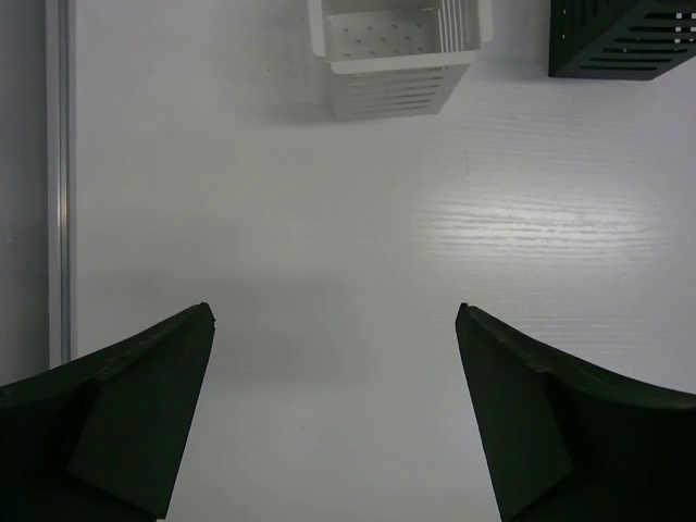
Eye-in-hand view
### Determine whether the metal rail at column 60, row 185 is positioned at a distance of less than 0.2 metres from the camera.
no

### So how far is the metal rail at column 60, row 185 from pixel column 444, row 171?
about 0.281 metres

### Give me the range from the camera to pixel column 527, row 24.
about 0.298 metres

